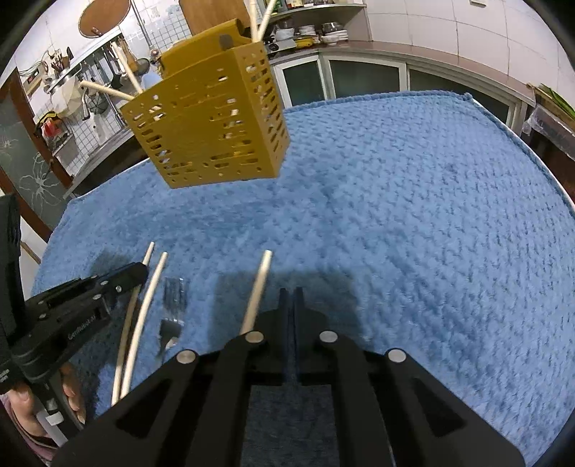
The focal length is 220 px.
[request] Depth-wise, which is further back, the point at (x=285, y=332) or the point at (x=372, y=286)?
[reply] point at (x=372, y=286)
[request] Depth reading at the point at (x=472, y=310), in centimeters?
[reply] 10
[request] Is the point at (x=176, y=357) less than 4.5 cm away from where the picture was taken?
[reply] No.
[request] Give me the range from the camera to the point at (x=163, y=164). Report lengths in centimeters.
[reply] 22
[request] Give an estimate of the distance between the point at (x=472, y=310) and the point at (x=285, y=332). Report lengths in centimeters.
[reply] 12
